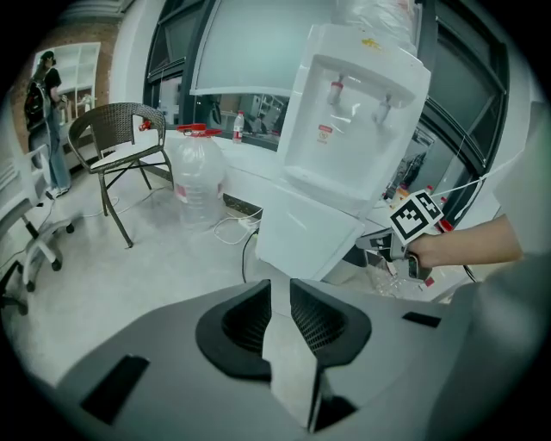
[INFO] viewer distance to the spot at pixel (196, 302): 68 millimetres
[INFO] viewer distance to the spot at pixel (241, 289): 89 millimetres
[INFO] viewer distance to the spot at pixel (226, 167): 692 millimetres
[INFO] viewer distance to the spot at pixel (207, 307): 65 millimetres
